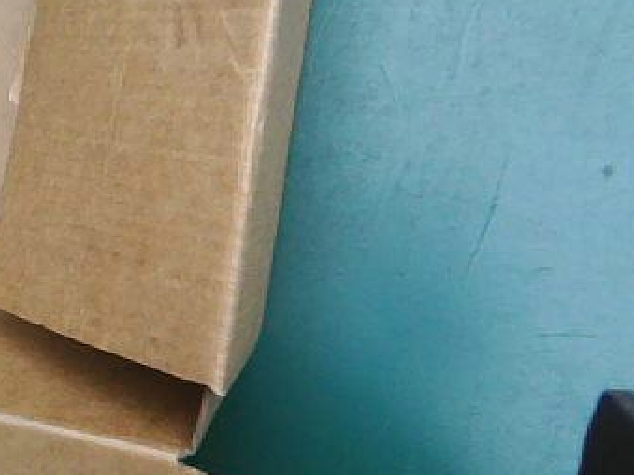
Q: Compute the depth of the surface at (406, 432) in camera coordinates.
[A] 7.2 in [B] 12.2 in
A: B
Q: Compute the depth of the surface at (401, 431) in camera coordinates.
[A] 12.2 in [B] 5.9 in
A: A
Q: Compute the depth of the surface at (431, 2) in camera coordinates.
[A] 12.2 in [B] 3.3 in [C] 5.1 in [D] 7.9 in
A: A
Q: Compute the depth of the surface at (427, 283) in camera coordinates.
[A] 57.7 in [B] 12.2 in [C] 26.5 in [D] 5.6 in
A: B
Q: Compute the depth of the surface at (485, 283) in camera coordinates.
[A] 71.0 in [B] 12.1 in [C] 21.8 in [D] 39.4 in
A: B
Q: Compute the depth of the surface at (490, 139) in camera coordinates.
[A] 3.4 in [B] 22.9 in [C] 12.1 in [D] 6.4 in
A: C
